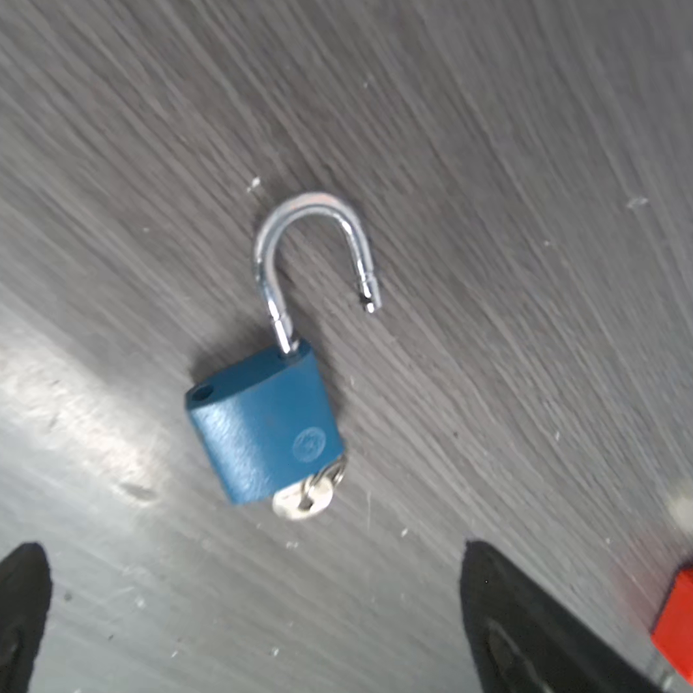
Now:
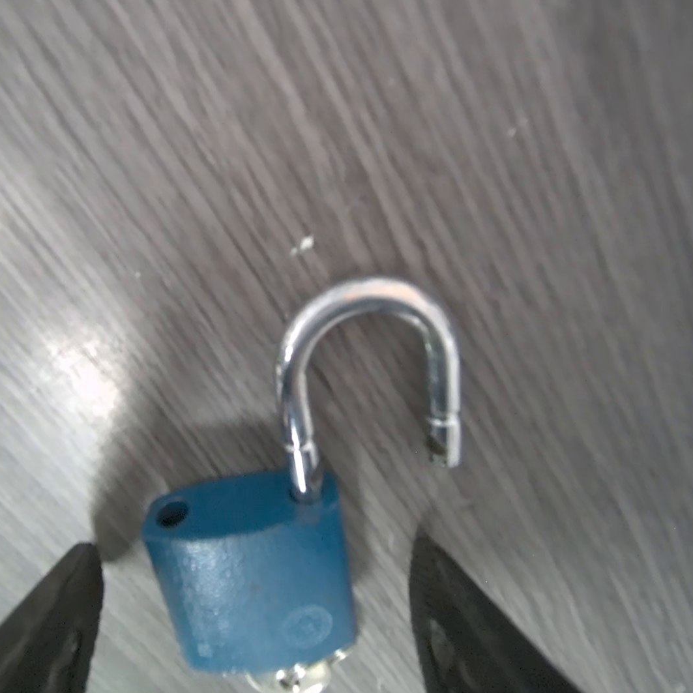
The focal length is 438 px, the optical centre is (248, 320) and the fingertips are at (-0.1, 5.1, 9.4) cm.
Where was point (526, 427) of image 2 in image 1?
[419, 275]
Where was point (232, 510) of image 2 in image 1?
[241, 377]
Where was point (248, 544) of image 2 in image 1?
[257, 392]
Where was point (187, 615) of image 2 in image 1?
[226, 462]
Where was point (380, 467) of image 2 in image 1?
[334, 329]
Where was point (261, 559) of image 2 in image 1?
[267, 401]
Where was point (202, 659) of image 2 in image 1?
[241, 494]
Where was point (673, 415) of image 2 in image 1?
[502, 244]
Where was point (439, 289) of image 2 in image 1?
[345, 194]
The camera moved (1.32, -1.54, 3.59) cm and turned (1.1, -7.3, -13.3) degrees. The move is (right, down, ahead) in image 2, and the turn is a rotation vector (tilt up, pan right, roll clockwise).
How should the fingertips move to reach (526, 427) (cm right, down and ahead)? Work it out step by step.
Match in image 1: (419, 275)
Lens distortion: small, but non-square pixels can throw off triangulation
Depth ≈ 8.3 cm
Right of the camera = (x - centre x) · depth / focal length = (526 - 248) · 8.3 / 438 = 5.3 cm
Down from the camera = (y - centre y) · depth / focal length = (427 - 320) · 8.3 / 438 = 2.0 cm
From the fingertips = (right, down, depth) - fingertips = (5.3, 2.0, 8.3) - (-0.1, 5.1, 9.4) = (5.4, -3.1, -1.1) cm
Is that point where the fingertips would close? no
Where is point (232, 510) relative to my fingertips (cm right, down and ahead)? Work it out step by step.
Match in image 1: (241, 377)
Lens distortion: small
With the camera's turn undone = (241, 377) rotated by (-1.1, 7.3, 13.3) degrees = (283, 389)
Shift in y = 389 - 510 = -121 px
Pixels from centre = 389 - 320 = 69 px
Depth = (focal length · move down - pixels from centre · move ahead) / shift = (438 · (-1.54) - 69 · 3.59) / (-121) = (-674.52 - 247.71) / (-121) = -922.23 / (-121) = 7.6 cm
Right of the camera ≈ -0.3 cm
Down from the camera ≈ 3.1 cm
From the fingertips = (right, down, depth) - fingertips = (-0.3, 3.1, 7.6) - (-0.1, 5.1, 9.4) = (-0.2, -2.0, -1.8) cm
Is that point where the fingertips would close? no
